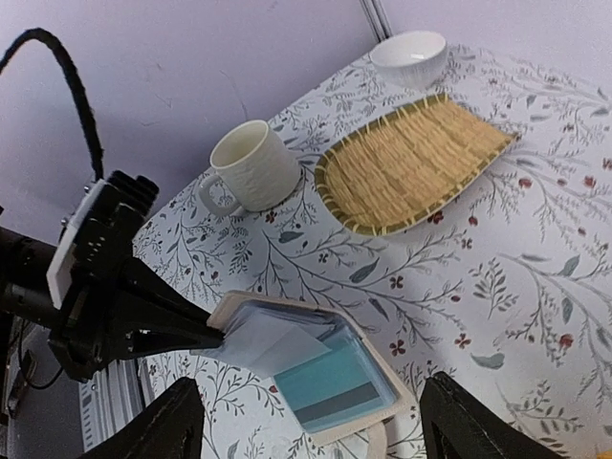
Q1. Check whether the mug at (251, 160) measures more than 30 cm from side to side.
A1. No.

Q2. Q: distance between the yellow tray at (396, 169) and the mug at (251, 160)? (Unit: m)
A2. 0.169 m.

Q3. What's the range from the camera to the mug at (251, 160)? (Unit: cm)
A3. 37.5 cm.

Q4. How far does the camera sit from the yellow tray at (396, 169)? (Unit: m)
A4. 0.363 m.

